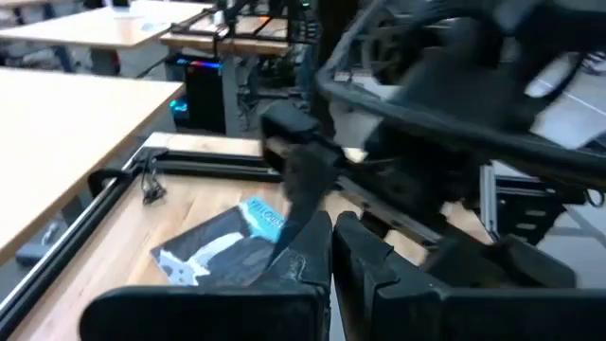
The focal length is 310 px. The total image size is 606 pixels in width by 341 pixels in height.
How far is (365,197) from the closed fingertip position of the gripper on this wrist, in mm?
78

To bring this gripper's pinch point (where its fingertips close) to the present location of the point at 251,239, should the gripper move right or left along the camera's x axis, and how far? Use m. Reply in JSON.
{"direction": "left", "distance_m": 0.102}

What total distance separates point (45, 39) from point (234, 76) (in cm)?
106.3

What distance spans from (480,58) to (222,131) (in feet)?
7.96

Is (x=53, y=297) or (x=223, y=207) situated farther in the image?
(x=223, y=207)

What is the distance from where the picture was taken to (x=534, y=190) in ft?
2.25

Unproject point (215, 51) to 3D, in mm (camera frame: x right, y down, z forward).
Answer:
(-594, -804, 2026)

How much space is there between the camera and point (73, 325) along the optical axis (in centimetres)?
38.9

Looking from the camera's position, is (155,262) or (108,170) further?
(108,170)

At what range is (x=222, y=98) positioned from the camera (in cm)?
231.0

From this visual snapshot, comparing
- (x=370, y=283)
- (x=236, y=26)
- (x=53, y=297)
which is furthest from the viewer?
(x=236, y=26)

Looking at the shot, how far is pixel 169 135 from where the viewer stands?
31.21 inches

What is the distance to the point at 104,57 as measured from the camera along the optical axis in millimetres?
2199

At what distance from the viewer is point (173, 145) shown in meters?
0.75

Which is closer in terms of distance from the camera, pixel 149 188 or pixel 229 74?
pixel 149 188

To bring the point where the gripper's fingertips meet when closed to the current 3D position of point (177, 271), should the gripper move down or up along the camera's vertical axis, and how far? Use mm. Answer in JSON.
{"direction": "down", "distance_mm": 130}

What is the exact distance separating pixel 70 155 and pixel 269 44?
1.56 metres

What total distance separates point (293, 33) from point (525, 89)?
219.2cm

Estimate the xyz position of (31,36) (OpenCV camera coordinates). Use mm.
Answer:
(-1540, -769, 1713)

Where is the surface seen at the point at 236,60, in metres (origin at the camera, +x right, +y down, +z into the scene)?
(-0.483, -0.792, 2.151)

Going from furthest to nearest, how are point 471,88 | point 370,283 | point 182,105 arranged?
point 182,105
point 471,88
point 370,283

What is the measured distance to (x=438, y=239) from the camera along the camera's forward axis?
0.17 metres

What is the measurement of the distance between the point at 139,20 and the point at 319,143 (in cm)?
273.7

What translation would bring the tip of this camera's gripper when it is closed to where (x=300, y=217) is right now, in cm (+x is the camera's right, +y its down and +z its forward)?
(-1.3, 0.7, 7.0)

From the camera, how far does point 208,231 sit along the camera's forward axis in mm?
533

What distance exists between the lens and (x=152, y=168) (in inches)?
25.58

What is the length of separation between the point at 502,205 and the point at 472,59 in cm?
65.9
